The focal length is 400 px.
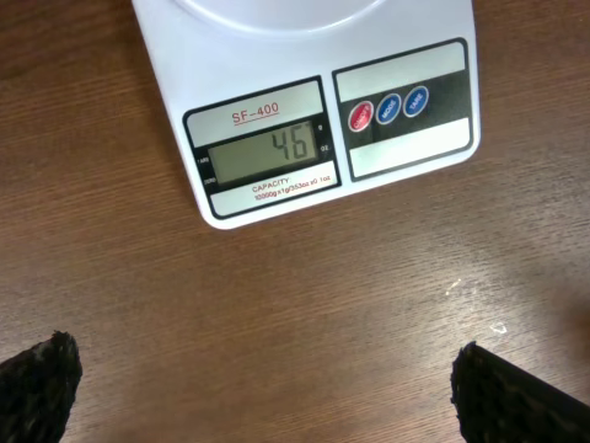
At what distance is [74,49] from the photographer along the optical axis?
7.45 inches

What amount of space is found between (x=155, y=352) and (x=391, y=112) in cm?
18.6

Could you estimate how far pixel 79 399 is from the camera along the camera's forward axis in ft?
0.748

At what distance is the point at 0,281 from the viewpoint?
207mm

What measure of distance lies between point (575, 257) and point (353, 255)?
0.473 ft

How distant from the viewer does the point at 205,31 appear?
0.174 metres

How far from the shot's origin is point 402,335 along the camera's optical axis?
25.1 cm

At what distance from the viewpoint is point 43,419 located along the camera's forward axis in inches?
3.11

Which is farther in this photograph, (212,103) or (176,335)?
(176,335)

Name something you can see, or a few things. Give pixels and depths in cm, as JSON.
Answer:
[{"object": "scale", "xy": [247, 62], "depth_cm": 18.1}]

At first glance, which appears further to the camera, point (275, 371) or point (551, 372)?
point (551, 372)

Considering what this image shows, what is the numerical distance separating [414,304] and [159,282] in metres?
0.153

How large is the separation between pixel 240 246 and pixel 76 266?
0.295ft

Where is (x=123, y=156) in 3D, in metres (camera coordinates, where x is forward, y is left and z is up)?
(0.203, 0.090, 0.034)

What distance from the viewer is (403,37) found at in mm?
191

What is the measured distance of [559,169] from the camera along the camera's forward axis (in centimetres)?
24.3

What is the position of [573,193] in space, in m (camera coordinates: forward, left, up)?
(0.248, -0.167, 0.017)

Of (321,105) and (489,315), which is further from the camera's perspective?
(489,315)
